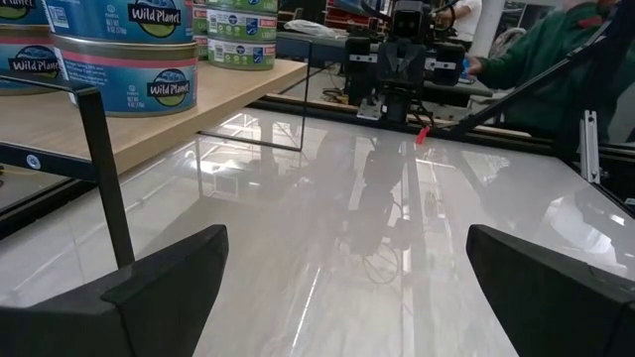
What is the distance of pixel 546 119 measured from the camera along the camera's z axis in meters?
0.719

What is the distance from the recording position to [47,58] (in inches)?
8.72

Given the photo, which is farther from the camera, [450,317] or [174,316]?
[450,317]

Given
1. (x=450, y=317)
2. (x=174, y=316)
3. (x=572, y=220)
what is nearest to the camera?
(x=174, y=316)

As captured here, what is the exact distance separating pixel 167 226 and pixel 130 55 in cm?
21.3

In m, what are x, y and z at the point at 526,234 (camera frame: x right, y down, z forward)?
(0.265, 0.068, 0.410)

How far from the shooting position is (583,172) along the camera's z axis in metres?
0.604

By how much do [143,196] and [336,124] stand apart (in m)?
0.436

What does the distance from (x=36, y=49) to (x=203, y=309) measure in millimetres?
238

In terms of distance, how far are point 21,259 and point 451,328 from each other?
38.6 centimetres

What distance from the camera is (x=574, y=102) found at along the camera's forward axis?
0.640 metres

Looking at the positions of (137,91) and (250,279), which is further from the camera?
(250,279)

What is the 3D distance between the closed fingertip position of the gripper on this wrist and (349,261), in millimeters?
233

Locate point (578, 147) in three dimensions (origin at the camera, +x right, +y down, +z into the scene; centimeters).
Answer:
(52.8, -7.1, 65.0)

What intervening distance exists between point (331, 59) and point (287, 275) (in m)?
0.909

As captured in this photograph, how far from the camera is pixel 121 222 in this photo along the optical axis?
0.165m

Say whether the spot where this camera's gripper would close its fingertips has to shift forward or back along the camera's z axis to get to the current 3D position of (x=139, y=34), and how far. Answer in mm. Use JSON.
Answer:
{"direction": "forward", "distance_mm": 72}

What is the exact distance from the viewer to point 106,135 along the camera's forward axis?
0.486 feet

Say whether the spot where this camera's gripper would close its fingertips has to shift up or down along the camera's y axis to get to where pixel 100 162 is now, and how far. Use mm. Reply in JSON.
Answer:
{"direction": "up", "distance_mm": 28}

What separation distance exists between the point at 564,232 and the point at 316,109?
53.6 cm

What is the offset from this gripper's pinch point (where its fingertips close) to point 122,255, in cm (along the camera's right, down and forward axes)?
(-11.6, 2.0, 6.1)

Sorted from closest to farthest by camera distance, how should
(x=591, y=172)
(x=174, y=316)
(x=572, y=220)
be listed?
1. (x=174, y=316)
2. (x=572, y=220)
3. (x=591, y=172)

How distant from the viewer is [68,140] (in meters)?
0.165

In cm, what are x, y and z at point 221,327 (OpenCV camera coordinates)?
(-7.7, 11.4, 24.9)

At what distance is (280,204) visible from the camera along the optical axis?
412 millimetres

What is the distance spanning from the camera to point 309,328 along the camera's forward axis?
258 millimetres

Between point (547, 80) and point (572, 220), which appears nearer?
point (572, 220)
